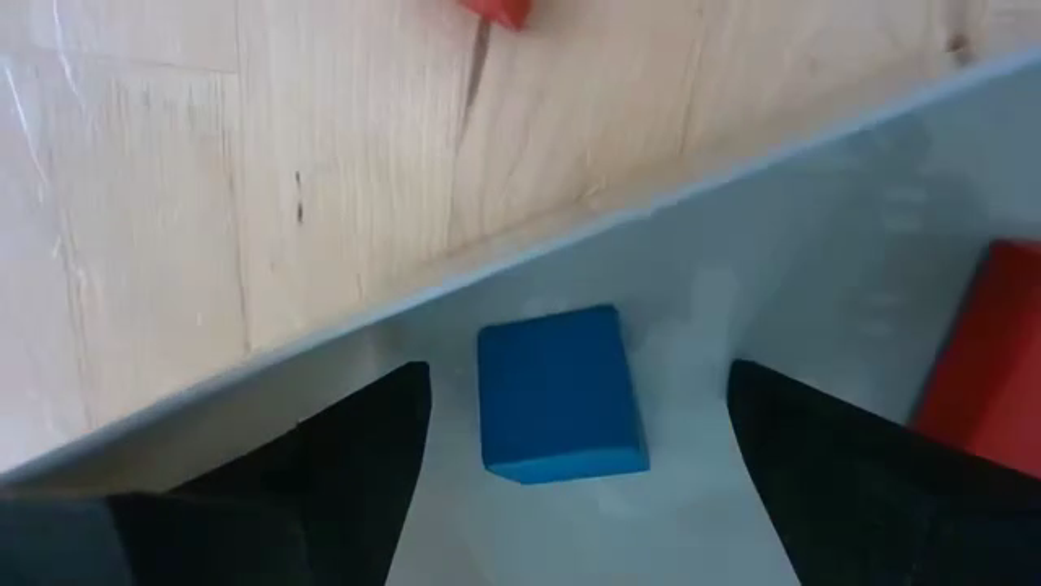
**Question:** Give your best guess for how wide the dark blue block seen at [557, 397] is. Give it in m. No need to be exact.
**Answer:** That'd be about 0.03 meters.

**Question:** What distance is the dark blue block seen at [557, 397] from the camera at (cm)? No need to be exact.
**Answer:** Roughly 11 centimeters from the viewpoint.

